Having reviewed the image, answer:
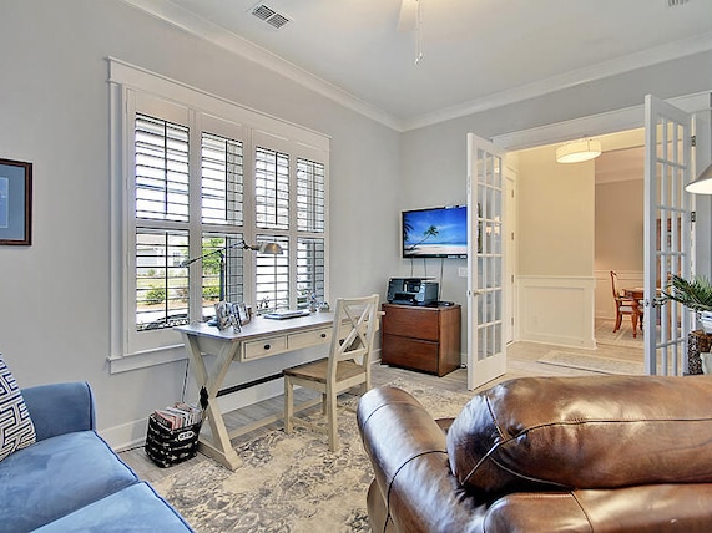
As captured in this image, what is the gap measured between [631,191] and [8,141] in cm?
899

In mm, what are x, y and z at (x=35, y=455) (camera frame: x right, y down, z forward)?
(-1130, 666, 1383)

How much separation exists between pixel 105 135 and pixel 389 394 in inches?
88.8

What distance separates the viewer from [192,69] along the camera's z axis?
276 centimetres

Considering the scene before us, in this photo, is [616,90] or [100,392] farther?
[616,90]

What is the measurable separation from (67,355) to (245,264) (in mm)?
1266

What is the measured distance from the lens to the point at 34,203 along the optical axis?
2.09m

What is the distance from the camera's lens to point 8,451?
4.46 feet

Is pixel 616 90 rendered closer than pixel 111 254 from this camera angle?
No

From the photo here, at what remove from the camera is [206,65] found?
9.31ft

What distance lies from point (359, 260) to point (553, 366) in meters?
2.44

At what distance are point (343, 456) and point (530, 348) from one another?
382 cm

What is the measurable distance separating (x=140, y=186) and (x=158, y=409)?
1.45 meters

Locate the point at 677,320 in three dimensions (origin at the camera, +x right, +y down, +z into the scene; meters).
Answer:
(2.42, 0.41, 2.97)

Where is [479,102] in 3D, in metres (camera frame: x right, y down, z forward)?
(1.30, -1.72, 4.14)

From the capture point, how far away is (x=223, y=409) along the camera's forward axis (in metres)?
2.96

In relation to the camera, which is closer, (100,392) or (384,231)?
(100,392)

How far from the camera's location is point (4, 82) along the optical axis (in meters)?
2.01

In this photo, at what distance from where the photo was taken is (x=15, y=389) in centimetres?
146

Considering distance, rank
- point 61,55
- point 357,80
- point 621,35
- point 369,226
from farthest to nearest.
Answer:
point 369,226
point 357,80
point 621,35
point 61,55

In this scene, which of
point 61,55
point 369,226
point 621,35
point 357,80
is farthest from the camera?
point 369,226

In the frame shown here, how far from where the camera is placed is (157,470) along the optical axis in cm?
218

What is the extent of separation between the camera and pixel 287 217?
3435 mm
